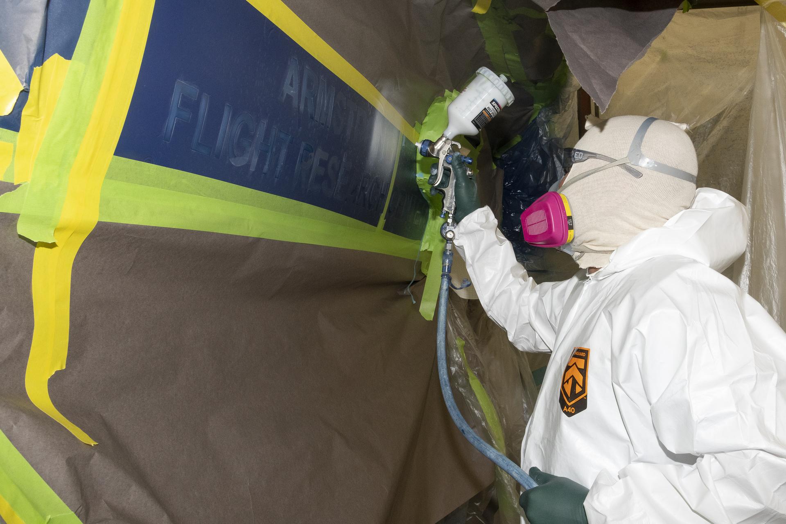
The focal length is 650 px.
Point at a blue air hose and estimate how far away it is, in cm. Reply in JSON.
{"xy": [446, 383], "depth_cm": 120.8}
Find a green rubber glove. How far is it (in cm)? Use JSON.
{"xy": [461, 188], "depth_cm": 122.9}
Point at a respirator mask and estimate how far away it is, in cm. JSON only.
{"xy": [557, 205], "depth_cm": 105.2}
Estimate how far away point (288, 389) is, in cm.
94.7
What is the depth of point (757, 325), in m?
0.883
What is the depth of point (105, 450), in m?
0.715
